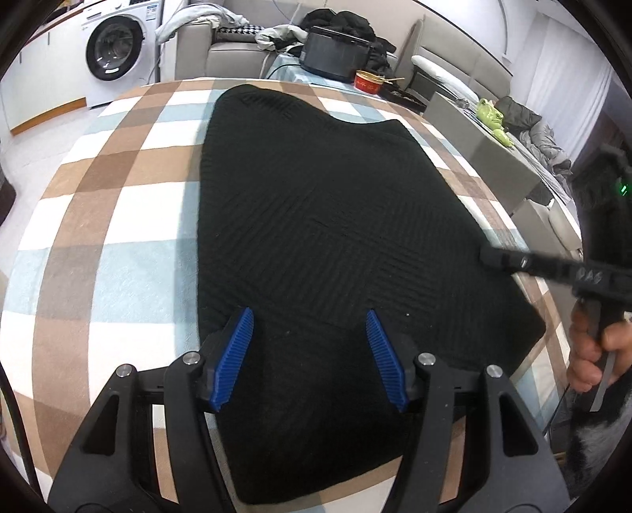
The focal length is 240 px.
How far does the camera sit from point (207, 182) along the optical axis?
0.19 m

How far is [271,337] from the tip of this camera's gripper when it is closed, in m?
0.03

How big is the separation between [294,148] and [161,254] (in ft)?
0.56

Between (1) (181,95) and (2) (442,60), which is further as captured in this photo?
(2) (442,60)

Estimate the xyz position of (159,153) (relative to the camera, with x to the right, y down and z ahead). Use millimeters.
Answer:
(-174, -111, 229)

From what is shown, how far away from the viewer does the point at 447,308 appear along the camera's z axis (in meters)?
0.18

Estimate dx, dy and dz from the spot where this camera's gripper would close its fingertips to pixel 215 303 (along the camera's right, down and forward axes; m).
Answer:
(-0.057, -0.002, 0.008)

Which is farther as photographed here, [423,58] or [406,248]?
[423,58]

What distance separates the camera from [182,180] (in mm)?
214

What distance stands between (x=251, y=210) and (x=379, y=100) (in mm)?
540

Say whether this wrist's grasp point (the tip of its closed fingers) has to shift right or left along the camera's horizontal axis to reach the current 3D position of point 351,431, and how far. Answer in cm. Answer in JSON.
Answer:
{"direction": "right", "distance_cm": 2.5}

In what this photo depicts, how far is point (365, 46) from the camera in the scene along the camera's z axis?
2.781ft

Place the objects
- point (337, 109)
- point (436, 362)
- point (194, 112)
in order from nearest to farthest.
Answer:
point (436, 362) < point (194, 112) < point (337, 109)

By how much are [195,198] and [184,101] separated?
0.26m

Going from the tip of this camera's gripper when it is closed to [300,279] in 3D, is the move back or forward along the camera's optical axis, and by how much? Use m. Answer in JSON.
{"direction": "forward", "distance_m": 0.042}

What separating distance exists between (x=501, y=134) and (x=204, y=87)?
3.441 feet

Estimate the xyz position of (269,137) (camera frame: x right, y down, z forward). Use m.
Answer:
(-0.044, -0.122, 0.245)

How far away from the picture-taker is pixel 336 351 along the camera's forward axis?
0.14 meters

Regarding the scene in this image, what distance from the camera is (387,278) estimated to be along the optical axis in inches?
7.38

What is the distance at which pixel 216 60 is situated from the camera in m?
1.18

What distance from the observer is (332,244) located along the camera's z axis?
0.20 metres

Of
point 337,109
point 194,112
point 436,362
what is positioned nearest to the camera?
point 436,362

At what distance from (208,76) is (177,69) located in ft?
0.81

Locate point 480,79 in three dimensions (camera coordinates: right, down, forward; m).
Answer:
(2.261, -2.258, 2.014)

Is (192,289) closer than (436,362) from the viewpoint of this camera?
No

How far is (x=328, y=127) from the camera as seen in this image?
0.972ft

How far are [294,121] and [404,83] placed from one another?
2731 mm
